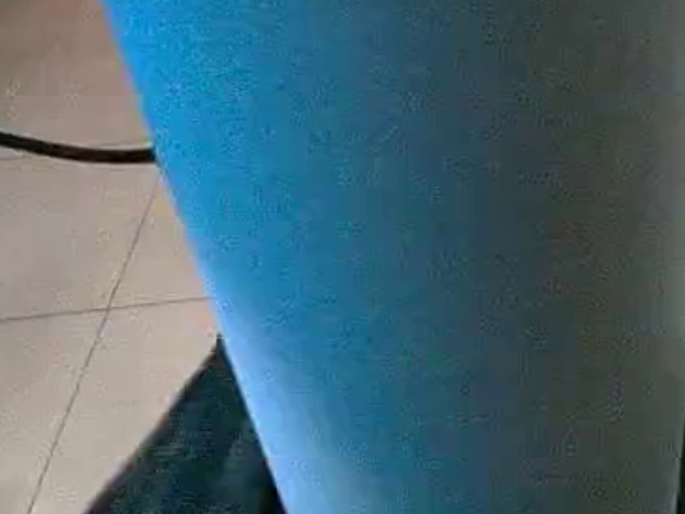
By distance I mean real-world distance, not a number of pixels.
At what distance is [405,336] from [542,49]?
0.073 ft

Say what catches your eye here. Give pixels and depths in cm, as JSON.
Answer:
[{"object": "leg", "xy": [428, 238], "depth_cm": 5.1}]

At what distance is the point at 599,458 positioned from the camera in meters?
0.063

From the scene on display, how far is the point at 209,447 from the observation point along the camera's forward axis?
0.248 ft

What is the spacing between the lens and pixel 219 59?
0.049 metres

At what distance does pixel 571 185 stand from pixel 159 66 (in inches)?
1.13

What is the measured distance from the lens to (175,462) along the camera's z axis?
2.92 inches

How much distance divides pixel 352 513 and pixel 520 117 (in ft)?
0.128

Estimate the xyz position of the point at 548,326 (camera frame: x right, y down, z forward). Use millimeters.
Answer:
(15, 5, 55)

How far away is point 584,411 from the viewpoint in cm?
6.0

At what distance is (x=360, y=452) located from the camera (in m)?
0.062

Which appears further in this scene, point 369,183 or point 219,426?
point 219,426

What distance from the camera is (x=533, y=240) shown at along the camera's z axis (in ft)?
0.168

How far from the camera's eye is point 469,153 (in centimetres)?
4.8

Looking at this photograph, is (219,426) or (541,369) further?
(219,426)

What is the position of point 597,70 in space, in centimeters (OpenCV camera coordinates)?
(1.6, -1.2, 4.7)

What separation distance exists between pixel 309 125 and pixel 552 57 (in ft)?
0.052

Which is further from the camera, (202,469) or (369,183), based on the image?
(202,469)
